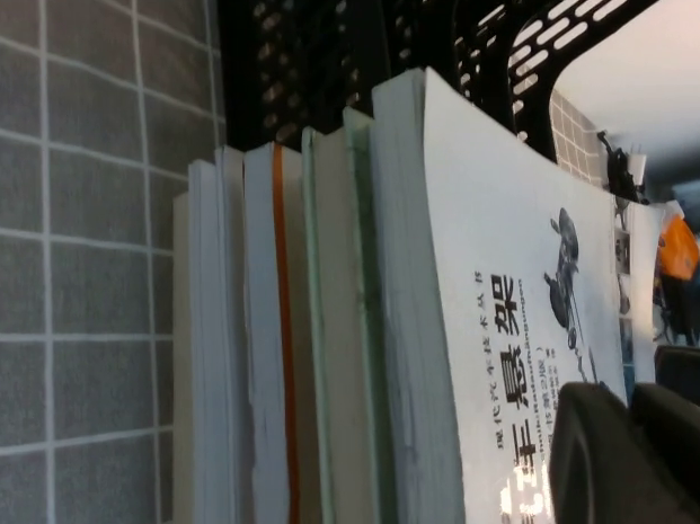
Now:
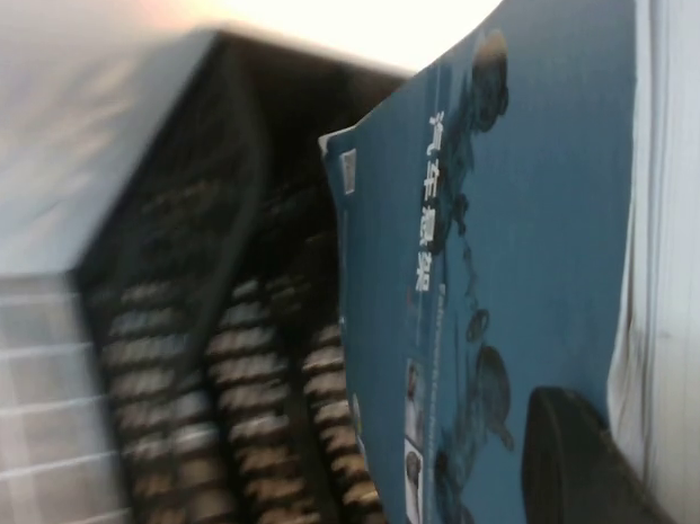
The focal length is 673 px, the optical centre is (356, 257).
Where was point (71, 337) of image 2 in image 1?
out of view
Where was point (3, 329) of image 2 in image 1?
out of view
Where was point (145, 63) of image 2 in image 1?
out of view
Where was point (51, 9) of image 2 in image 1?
out of view
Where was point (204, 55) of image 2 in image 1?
out of view
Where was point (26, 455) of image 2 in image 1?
out of view
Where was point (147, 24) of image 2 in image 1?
out of view
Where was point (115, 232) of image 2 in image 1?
out of view
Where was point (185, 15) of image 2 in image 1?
out of view
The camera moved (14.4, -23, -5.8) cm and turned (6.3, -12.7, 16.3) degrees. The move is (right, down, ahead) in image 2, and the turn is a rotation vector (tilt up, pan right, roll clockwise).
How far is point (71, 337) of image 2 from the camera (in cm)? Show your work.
In image 1: out of view, so can't triangulate
Estimated depth ≈ 49.6 cm
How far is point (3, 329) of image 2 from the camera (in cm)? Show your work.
In image 1: out of view, so can't triangulate
Estimated depth ≈ 47.5 cm
